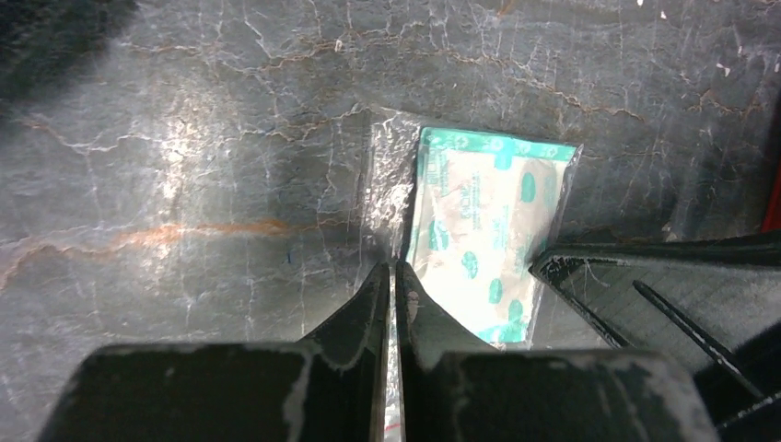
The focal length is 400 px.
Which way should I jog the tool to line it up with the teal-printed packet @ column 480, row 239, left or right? Measured against the claw, the teal-printed packet @ column 480, row 239 lies right.
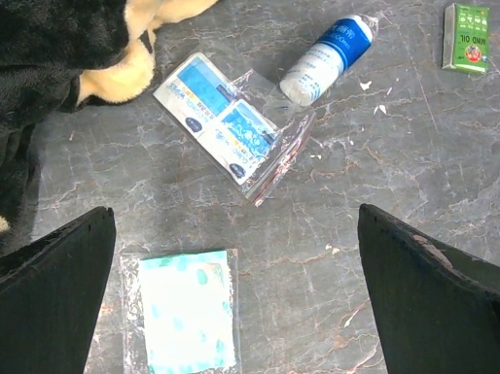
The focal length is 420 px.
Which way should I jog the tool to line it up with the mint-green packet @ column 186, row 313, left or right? Measured against the claw, the mint-green packet @ column 186, row 313 lies left.
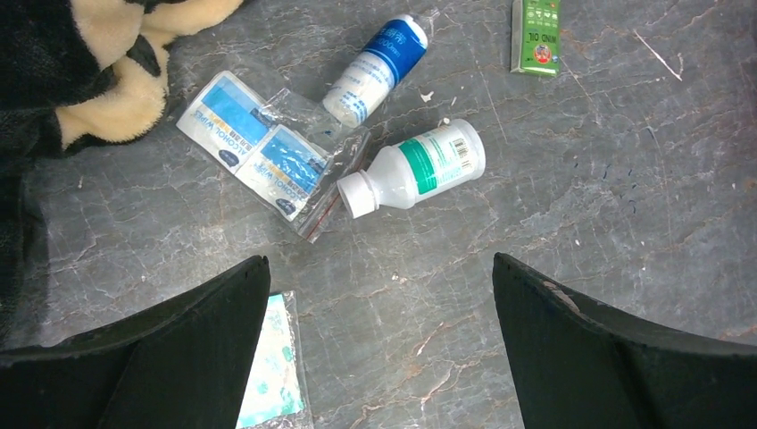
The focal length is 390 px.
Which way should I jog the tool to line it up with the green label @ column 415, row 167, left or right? Measured against the claw, the green label @ column 415, row 167 lies right.
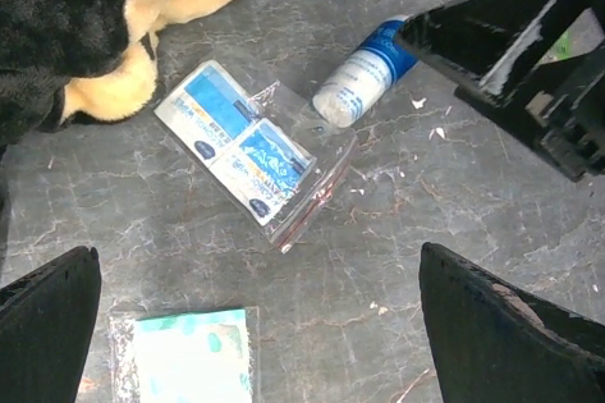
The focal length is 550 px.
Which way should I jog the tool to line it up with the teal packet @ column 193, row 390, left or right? Measured against the claw, the teal packet @ column 193, row 390 lies left.
